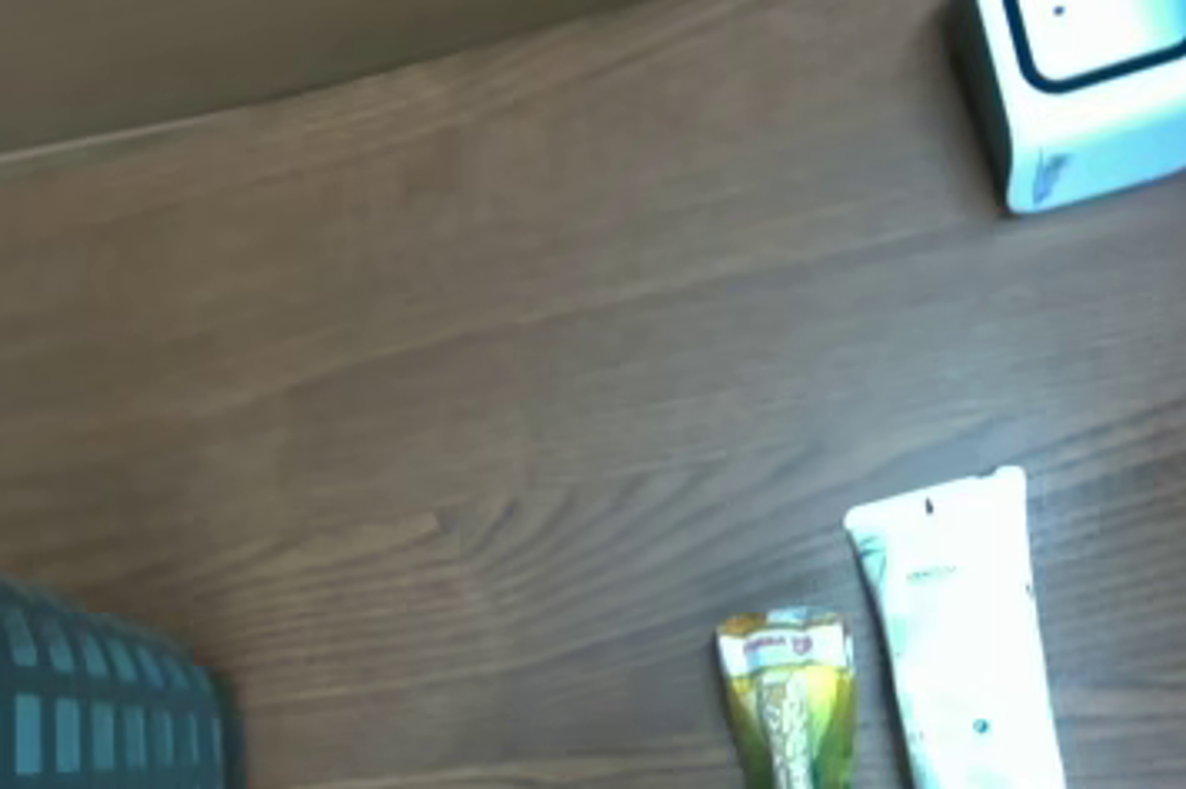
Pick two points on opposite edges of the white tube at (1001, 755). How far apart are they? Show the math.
Physical size ≈ 5.5 cm
Edges: (913, 768), (1058, 748)
Size in pixels = √((1058 - 913)² + (768 - 748)²) = 146 px
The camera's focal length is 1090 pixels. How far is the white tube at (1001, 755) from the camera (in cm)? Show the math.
Depth = focal length · physical size / size in pixels = 1090 · 5.5 / 146 = 41.1 cm
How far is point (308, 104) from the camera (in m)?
0.613
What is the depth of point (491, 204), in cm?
56.8
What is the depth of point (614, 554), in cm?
50.8
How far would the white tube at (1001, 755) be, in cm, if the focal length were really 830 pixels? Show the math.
Depth = focal length · physical size / size in pixels = 830 · 5.5 / 146 = 31.3 cm
